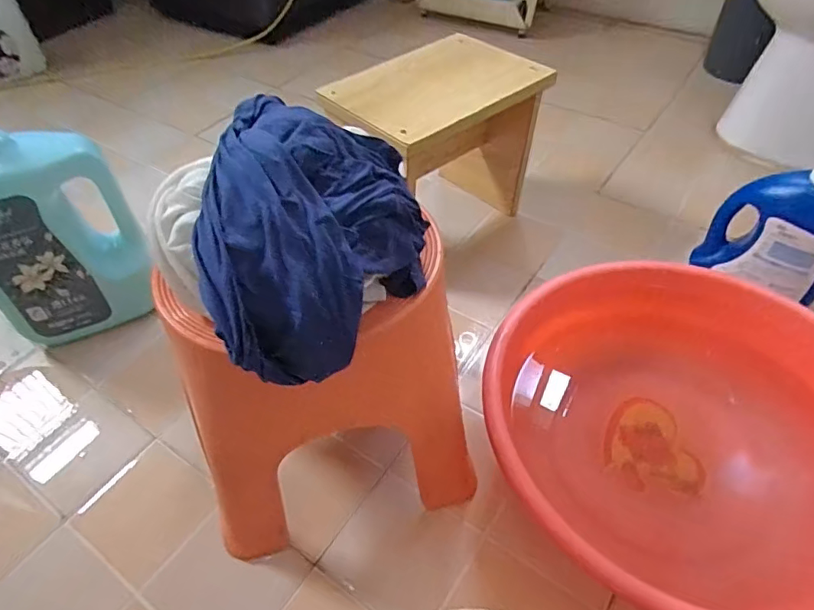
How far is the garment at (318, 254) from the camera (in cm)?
40.7
